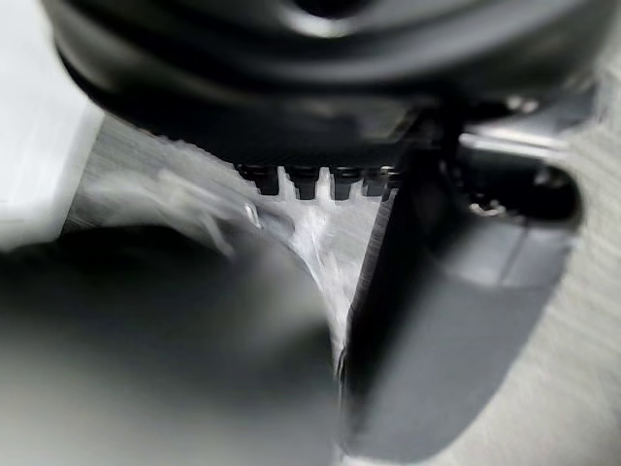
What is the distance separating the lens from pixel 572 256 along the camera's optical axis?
707mm

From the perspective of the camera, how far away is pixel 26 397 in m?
0.14

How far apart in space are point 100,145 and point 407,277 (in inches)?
29.17

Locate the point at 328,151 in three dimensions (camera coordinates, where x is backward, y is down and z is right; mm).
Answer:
(-59, -19, 1)

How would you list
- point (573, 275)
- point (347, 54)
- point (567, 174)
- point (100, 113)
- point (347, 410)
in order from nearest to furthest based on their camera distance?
point (347, 54)
point (567, 174)
point (347, 410)
point (100, 113)
point (573, 275)

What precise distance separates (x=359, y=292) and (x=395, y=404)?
0.04 m

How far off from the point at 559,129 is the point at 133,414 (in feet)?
0.70

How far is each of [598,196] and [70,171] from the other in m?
1.17

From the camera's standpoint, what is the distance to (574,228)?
0.06 metres

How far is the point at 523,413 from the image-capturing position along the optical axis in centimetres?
81.3

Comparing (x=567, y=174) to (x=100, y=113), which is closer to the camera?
(x=567, y=174)

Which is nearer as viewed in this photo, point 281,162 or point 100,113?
point 281,162

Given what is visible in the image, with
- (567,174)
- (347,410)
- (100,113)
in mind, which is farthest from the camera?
(100,113)

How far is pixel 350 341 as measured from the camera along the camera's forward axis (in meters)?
0.08

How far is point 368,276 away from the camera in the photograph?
69mm

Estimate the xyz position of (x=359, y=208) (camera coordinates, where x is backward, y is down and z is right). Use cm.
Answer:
(-64.8, -8.8, 8.0)

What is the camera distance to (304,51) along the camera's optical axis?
42mm

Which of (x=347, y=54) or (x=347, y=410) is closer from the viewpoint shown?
(x=347, y=54)

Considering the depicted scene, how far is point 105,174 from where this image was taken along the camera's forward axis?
0.60 meters

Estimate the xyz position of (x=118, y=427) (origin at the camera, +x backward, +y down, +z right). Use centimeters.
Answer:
(-14.9, 9.3, -10.6)

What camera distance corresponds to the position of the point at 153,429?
0.508 ft

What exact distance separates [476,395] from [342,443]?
47 mm

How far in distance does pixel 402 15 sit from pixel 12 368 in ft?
0.71
